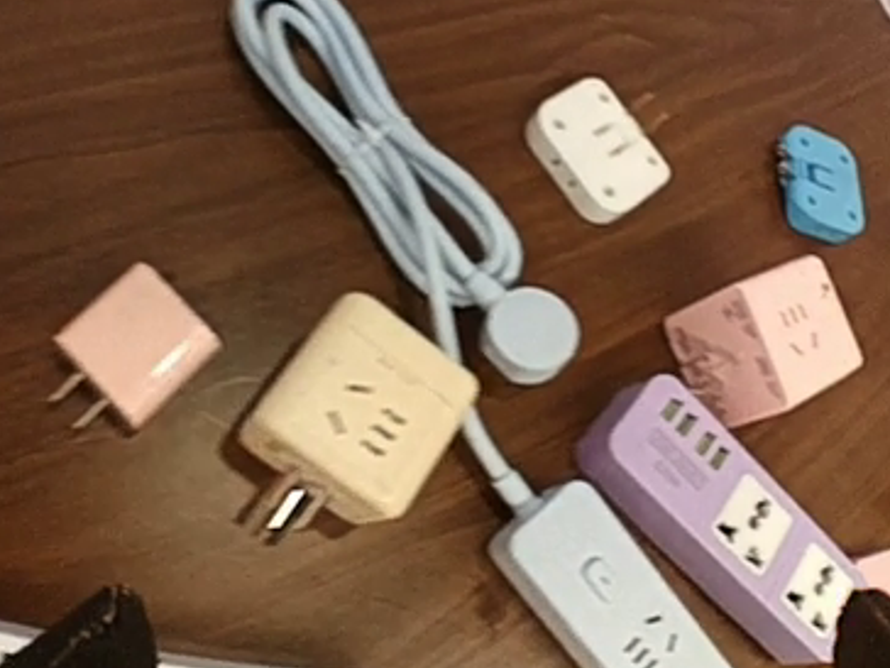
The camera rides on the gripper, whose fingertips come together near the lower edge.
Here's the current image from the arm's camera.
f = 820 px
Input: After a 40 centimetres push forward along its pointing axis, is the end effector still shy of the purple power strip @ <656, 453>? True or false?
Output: False
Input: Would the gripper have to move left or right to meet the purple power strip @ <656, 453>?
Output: Right
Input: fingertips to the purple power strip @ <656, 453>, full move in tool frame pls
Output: 6.7 centimetres to the right, 13.4 centimetres down, 19.4 centimetres forward
